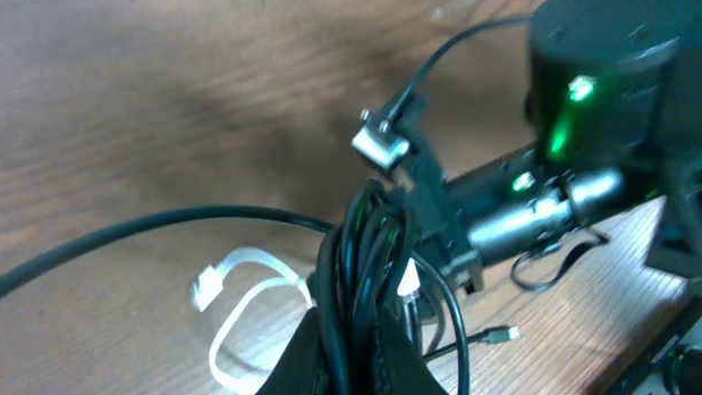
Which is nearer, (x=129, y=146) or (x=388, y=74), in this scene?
(x=129, y=146)

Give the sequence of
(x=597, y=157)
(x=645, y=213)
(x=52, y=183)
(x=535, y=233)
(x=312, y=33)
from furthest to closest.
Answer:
(x=645, y=213) → (x=312, y=33) → (x=52, y=183) → (x=535, y=233) → (x=597, y=157)

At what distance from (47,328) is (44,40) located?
24.0 cm

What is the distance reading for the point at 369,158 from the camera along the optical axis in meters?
0.25

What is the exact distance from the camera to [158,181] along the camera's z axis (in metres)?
0.31

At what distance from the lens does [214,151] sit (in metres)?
0.33

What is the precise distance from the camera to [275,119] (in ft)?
1.15

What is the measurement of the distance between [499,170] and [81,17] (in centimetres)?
37.6

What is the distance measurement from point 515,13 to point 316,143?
1.033ft

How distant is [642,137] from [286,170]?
0.860ft

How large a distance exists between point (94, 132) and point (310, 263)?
214 millimetres

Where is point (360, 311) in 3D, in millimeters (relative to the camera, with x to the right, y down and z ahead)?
(2, 26, 83)

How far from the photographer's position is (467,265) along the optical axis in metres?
0.19

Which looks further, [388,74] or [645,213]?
[645,213]

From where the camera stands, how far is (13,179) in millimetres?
285

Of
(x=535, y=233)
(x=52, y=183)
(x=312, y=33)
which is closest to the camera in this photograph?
(x=535, y=233)

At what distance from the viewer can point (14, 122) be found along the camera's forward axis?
11.60 inches

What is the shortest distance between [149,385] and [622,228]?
497mm

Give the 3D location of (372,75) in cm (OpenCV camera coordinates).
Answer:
(2.2, -12.8, 38.6)

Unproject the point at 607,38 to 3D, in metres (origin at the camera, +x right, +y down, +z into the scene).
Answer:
(0.091, -0.057, 0.130)

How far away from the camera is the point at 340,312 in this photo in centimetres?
8.3

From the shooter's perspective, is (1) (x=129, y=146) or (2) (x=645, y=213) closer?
(1) (x=129, y=146)

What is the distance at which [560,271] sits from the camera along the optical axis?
386 millimetres
